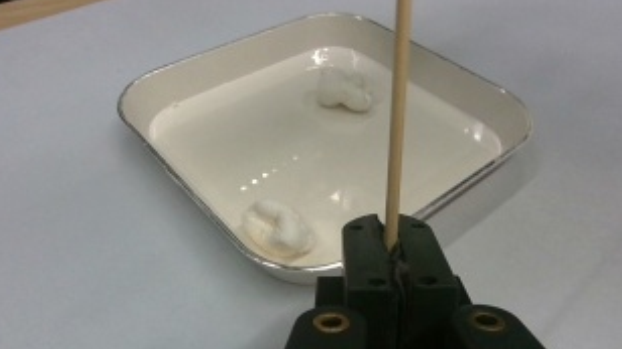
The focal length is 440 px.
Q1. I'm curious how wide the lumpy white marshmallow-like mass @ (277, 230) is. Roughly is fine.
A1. I'd put it at 2 cm.

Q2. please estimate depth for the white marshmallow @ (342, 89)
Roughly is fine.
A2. Maybe 22 cm.

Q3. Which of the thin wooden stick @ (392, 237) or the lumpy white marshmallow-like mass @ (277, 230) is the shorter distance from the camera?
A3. The thin wooden stick.

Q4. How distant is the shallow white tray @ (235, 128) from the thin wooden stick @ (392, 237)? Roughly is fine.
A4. Around 14 cm.

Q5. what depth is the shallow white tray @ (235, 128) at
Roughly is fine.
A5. Close to 21 cm.

